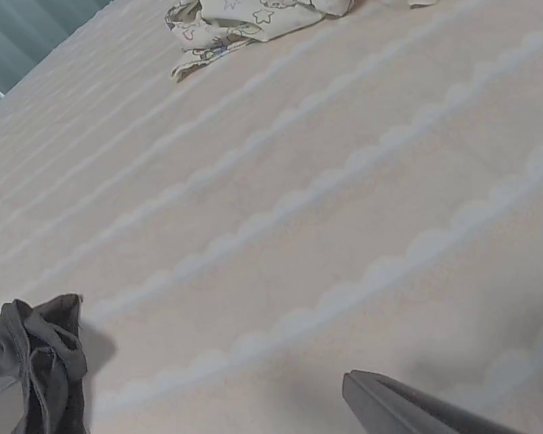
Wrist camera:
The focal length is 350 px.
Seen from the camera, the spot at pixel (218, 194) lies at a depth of 28 centimeters.
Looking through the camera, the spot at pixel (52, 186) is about 41 centimeters away.
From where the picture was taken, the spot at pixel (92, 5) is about 121 centimeters away.
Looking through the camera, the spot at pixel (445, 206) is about 20 centimeters away.
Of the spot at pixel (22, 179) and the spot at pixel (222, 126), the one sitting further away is the spot at pixel (22, 179).
